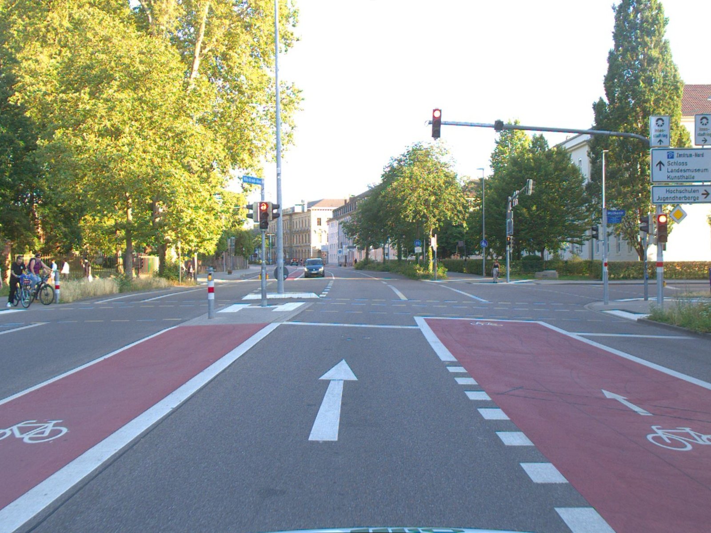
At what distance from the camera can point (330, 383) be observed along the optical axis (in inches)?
352

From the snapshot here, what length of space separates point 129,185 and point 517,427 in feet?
111

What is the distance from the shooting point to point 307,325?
53.7 ft

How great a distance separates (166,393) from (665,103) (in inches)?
2112

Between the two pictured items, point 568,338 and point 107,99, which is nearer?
point 568,338

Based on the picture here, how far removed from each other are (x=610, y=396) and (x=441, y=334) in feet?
22.8

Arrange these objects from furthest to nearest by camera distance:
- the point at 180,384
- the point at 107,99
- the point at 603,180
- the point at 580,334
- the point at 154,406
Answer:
the point at 603,180 → the point at 107,99 → the point at 580,334 → the point at 180,384 → the point at 154,406

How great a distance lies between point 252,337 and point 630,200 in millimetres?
46128

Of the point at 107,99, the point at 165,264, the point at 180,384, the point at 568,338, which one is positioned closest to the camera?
the point at 180,384

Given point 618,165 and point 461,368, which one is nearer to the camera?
point 461,368

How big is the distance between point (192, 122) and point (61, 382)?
3488 centimetres

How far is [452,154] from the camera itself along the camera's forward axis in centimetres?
5551

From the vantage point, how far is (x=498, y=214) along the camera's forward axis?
59786mm

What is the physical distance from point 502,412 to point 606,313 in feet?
57.1

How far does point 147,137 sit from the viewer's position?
40888 millimetres

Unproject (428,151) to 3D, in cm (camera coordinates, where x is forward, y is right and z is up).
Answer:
(6254, 638, 962)

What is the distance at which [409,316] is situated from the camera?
19.3m

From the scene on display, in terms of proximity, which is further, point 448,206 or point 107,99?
point 448,206

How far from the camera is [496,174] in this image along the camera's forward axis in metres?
67.3

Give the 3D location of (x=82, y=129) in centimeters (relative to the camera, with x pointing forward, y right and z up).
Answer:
(3671, -1385, 662)

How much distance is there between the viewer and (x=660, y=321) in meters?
19.0

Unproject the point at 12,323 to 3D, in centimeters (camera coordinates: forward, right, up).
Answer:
(1999, -945, -150)

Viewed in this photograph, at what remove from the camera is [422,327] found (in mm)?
16673
